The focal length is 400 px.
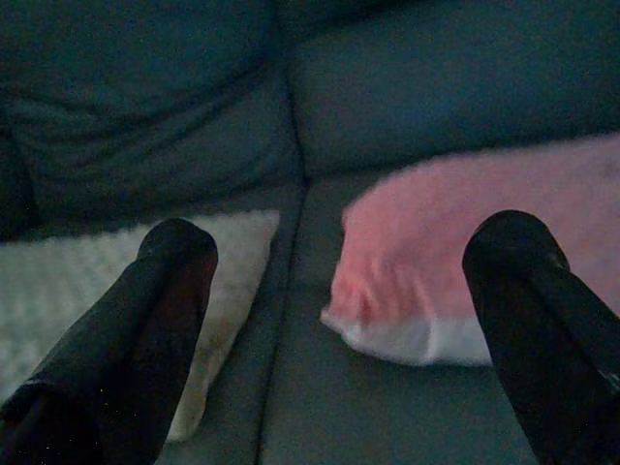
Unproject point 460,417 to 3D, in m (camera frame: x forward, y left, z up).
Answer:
(0.241, -0.091, -0.113)

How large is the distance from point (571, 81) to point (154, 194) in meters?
0.624

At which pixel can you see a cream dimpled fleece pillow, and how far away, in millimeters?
(88, 281), 332 millimeters

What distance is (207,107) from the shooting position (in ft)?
1.971

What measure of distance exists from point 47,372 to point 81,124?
0.655 meters

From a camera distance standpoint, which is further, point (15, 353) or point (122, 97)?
point (122, 97)

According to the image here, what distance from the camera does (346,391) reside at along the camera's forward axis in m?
0.270

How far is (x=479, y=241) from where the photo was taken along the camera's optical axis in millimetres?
96

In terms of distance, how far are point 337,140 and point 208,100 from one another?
0.675 feet

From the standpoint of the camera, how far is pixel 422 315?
0.787 ft

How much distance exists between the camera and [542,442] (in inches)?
2.77

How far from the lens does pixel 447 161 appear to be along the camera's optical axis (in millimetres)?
374

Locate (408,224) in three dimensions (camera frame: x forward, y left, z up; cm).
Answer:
(29.8, -7.2, 0.6)

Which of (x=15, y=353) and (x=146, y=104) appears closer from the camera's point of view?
(x=15, y=353)

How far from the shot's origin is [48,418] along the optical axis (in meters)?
0.053

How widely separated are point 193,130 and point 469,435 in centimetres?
53.9

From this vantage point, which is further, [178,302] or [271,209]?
[271,209]

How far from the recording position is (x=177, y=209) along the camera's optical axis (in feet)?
1.932
